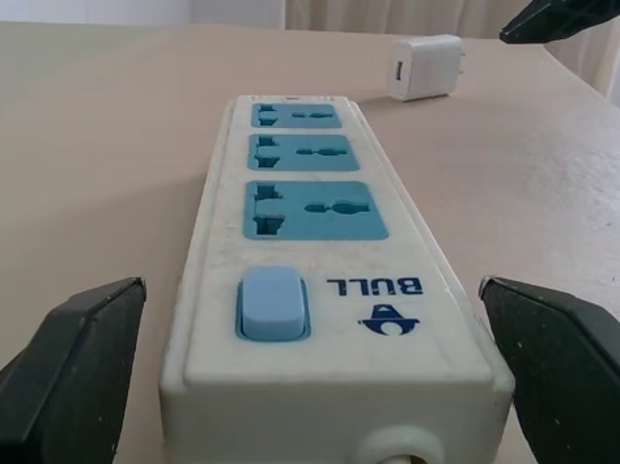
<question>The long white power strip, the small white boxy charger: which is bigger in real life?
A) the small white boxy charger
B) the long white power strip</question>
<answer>B) the long white power strip</answer>
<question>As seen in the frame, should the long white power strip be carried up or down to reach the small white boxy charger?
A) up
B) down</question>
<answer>A) up</answer>
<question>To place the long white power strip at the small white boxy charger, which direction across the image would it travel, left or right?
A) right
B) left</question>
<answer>A) right</answer>
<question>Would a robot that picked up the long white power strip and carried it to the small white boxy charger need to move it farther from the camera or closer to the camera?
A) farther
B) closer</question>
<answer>A) farther</answer>
